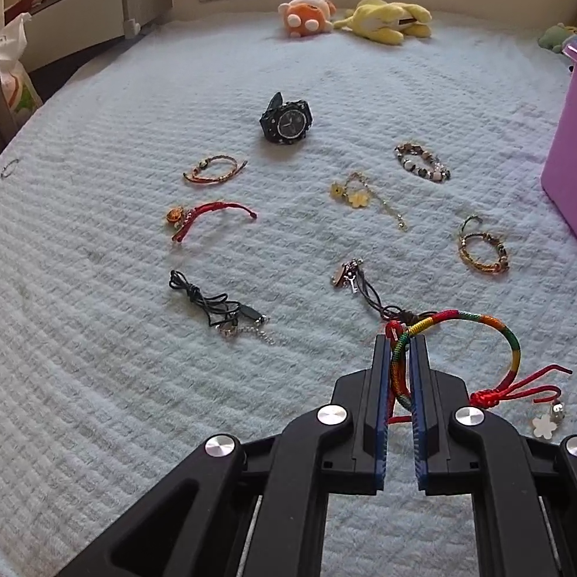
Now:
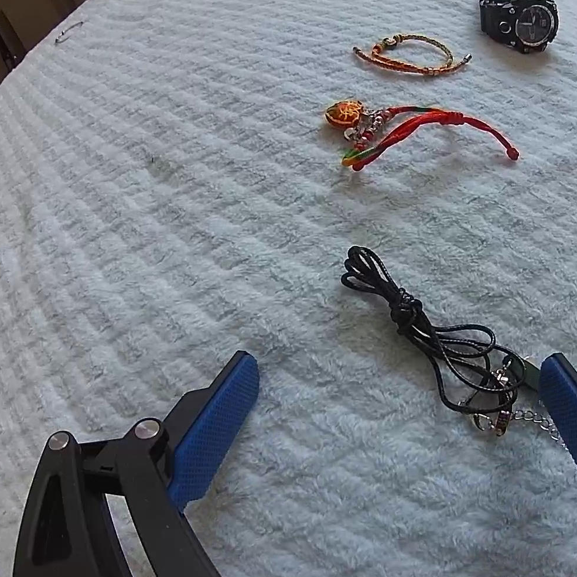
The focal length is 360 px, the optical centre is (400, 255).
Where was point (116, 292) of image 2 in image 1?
[82, 312]
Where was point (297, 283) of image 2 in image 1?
[155, 291]
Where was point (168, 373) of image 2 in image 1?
[107, 336]
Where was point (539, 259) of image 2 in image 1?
[259, 262]
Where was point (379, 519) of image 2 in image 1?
[185, 377]
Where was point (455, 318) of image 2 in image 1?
[216, 293]
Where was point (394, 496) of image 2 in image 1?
[191, 366]
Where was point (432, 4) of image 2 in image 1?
[237, 124]
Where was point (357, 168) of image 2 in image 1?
[179, 241]
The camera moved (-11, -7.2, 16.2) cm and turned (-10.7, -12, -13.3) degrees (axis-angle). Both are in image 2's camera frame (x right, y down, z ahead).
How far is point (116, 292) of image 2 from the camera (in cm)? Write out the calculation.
Match in image 1: (82, 312)
Lens distortion: too large to triangulate
Depth by eye ≈ 11.7 cm
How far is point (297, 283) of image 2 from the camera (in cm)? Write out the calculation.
Match in image 1: (155, 291)
Lens distortion: too large to triangulate
Depth by eye ≈ 12.9 cm
